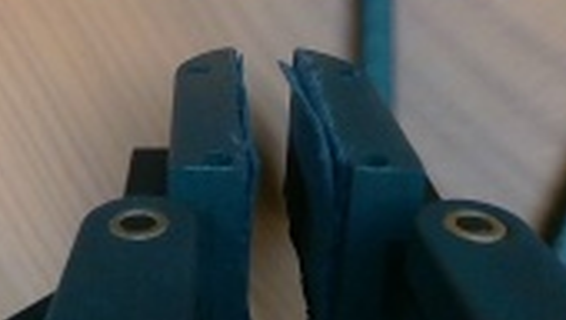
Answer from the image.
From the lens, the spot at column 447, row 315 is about 6.6 cm away.
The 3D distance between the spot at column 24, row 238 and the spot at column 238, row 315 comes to 4.6 cm.
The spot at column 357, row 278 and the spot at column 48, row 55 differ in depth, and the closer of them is the spot at column 357, row 278.
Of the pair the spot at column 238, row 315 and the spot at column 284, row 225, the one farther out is the spot at column 284, row 225.
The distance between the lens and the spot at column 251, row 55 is 11.9 cm.
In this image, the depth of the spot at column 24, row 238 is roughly 11.1 cm.
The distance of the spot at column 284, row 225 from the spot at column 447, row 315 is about 4.2 cm.
